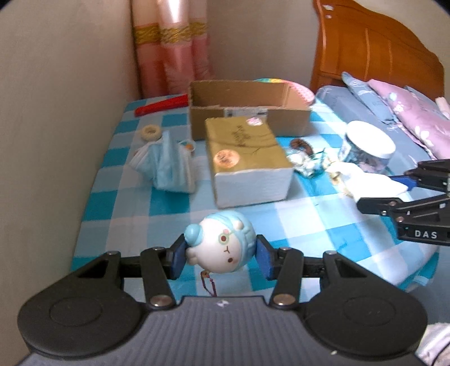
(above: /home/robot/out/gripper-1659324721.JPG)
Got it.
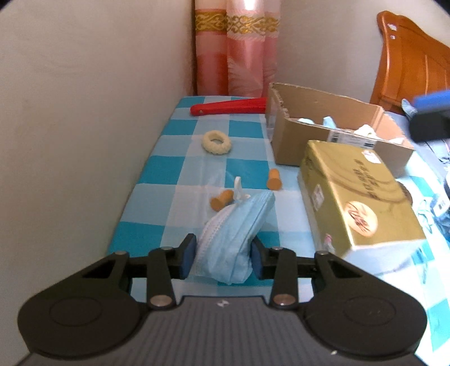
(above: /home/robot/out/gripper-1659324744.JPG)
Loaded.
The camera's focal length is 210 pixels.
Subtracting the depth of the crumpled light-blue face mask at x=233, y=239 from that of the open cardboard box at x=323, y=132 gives 9.0 centimetres.
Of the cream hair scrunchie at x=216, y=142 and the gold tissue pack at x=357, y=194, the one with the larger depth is the cream hair scrunchie.
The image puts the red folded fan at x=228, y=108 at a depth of 37.3 centimetres.
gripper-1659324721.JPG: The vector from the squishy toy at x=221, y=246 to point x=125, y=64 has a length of 58.0 centimetres.
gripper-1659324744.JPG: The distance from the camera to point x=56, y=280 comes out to 10.1 centimetres.
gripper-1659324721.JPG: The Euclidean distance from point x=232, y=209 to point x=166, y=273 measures 17.8 centimetres.
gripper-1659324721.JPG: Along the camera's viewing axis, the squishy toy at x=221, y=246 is 12.4 centimetres out.
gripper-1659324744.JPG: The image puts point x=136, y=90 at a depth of 21.8 centimetres.
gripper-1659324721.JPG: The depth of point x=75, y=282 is 6.0 centimetres.
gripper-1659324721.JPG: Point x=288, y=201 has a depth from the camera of 28.0 centimetres.
